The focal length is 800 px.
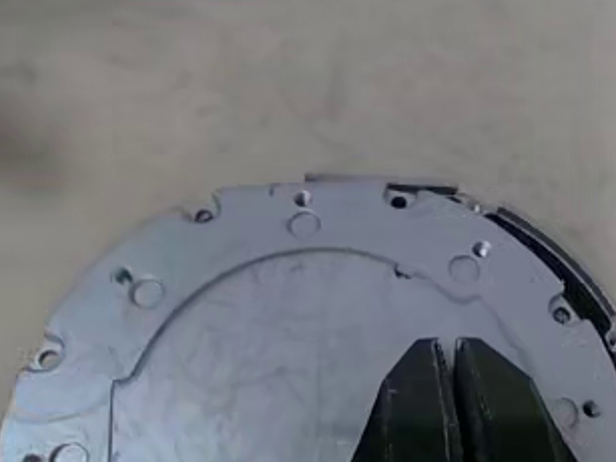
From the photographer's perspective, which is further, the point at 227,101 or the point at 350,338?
the point at 227,101

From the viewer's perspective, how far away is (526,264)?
0.118 m

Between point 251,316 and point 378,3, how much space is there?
0.374ft

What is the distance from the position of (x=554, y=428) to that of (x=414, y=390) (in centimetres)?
1.6

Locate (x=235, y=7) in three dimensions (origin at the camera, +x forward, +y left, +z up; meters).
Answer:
(0.205, 0.018, 0.057)

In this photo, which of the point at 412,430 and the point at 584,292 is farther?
the point at 584,292

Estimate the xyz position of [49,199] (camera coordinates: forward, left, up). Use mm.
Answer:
(180, 57, 7)

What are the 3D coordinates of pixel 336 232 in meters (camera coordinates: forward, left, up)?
(0.123, -0.004, 0.000)

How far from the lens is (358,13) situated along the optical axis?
20.1 cm

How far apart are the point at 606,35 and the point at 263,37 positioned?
3.34 inches

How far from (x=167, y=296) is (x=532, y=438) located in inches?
2.55

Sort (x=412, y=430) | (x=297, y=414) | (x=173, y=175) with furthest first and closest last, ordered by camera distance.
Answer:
(x=173, y=175) > (x=297, y=414) > (x=412, y=430)

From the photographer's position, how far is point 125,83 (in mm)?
194

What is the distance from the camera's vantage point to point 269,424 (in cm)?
10.9

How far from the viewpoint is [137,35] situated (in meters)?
0.201

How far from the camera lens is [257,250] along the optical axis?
0.402 ft

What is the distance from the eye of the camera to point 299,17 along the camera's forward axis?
0.662 feet

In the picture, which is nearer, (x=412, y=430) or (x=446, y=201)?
(x=412, y=430)

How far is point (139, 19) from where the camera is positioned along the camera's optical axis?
0.668 feet

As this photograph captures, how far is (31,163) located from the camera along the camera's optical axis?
0.185 meters

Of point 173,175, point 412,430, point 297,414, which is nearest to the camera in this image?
point 412,430

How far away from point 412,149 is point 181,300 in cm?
7.9
